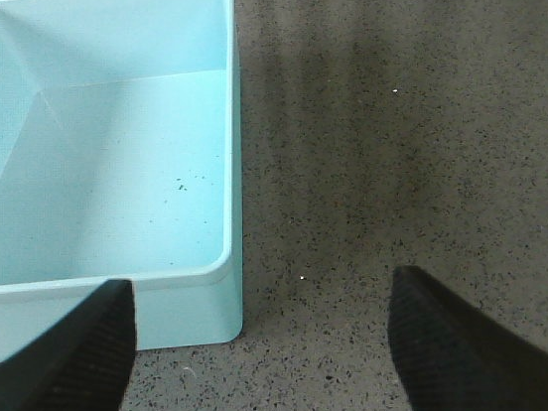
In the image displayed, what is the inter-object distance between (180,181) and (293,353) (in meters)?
0.181

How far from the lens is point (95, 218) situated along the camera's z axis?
40.2cm

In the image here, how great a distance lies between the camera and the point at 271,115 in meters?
0.460

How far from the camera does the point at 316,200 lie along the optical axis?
38.9cm

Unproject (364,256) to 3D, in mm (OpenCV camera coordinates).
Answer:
(65, 36, 351)

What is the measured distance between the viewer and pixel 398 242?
35.5cm

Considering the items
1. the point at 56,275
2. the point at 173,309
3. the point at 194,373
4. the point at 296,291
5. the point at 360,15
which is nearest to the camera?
the point at 173,309

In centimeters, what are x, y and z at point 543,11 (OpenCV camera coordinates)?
(28.6, -20.6, 51.0)

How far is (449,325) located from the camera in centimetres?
8.6

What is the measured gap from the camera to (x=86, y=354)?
0.085 meters

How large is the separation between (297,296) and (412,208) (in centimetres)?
11.2

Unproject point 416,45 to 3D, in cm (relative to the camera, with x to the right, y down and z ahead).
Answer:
(14.8, -16.7, 50.0)

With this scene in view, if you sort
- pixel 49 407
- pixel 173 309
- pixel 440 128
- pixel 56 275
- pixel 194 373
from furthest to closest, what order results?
pixel 440 128
pixel 56 275
pixel 194 373
pixel 173 309
pixel 49 407

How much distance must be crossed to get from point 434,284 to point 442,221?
0.276 m

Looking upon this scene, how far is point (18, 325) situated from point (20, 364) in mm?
234

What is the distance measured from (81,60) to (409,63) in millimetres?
337

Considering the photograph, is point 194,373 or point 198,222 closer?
point 194,373

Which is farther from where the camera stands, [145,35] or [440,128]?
[145,35]

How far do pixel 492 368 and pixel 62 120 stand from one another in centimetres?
49.5

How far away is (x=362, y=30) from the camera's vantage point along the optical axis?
0.530 m

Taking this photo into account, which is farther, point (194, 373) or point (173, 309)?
point (194, 373)

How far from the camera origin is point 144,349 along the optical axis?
32.7 cm

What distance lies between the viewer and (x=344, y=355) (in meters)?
0.310
